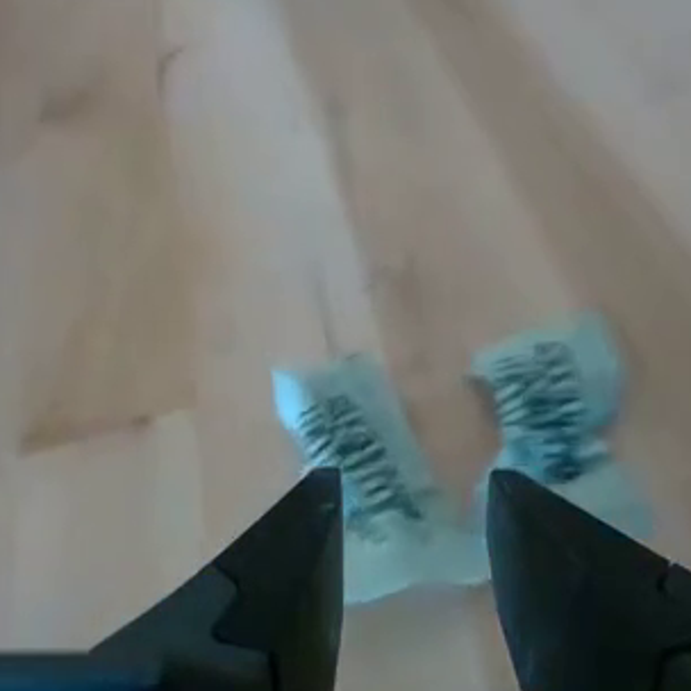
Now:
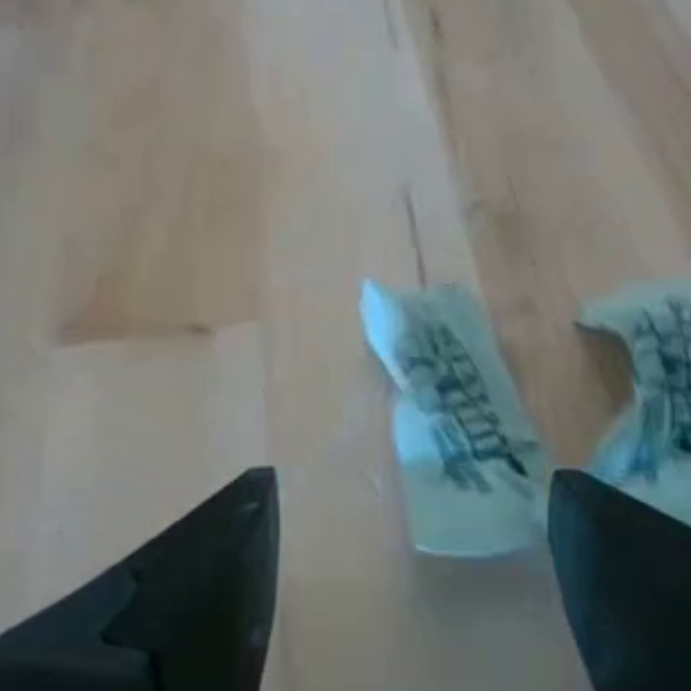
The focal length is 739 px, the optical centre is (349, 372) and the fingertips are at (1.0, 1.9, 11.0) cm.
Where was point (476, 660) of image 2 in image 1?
[384, 690]
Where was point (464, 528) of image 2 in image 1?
[362, 575]
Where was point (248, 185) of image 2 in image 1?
[178, 284]
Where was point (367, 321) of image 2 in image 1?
[278, 398]
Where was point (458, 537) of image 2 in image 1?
[356, 584]
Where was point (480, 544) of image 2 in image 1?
[374, 588]
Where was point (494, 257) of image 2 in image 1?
[395, 323]
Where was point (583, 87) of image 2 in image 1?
[468, 150]
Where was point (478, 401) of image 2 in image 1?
[373, 459]
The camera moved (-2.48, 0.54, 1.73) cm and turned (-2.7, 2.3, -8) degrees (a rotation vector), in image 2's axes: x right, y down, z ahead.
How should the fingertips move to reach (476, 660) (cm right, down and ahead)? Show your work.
In image 1: (384, 690)
Lens distortion: small
Corrected for the turn = (384, 690) rotated by (2.7, -2.3, 8) degrees = (313, 649)
Disparity in x = 313 − 476 = -163 px
Pixels from centre = 313 − 349 = -36 px
Depth = (focal length × move right − pixels from centre × move ahead) ÷ disparity = (739 × (-2.48) − (-36) × 1.73) ÷ (-163) = (-1832.72 − (-62.28)) ÷ (-163) = -1770.44 ÷ (-163) = 10.9 cm
Right of the camera = (x − centre x) × depth ÷ focal length = (476 − 349) × 10.9 ÷ 739 = 1.9 cm
Down from the camera = (y − centre y) × depth ÷ focal length = (660 − 372) × 10.9 ÷ 739 = 4.2 cm
Offset = (right, down, depth) − fingertips = (1.9, 4.2, 10.9) − (1.0, 1.9, 11.0) = (0.9, 2.3, -0.1) cm
Would the fingertips close on that exact spot? no
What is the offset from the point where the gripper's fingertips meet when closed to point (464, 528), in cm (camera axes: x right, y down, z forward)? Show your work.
In image 1: (362, 575)
Lens distortion: small
Corrected for the turn = (362, 575) rotated by (2.7, -2.3, 8) degrees = (307, 536)
Disparity in x = 307 − 464 = -157 px
Pixels from centre = 307 − 349 = -42 px
Depth = (focal length × move right − pixels from centre × move ahead) ÷ disparity = (739 × (-2.48) − (-42) × 1.73) ÷ (-157) = (-1832.72 − (-72.66)) ÷ (-157) = -1760.06 ÷ (-157) = 11.2 cm
Right of the camera = (x − centre x) × depth ÷ focal length = (464 − 349) × 11.2 ÷ 739 = 1.7 cm
Down from the camera = (y − centre y) × depth ÷ focal length = (528 − 372) × 11.2 ÷ 739 = 2.4 cm
Offset = (right, down, depth) − fingertips = (1.7, 2.4, 11.2) − (1.0, 1.9, 11.0) = (0.7, 0.5, 0.2) cm
Would the fingertips close on that exact spot? yes
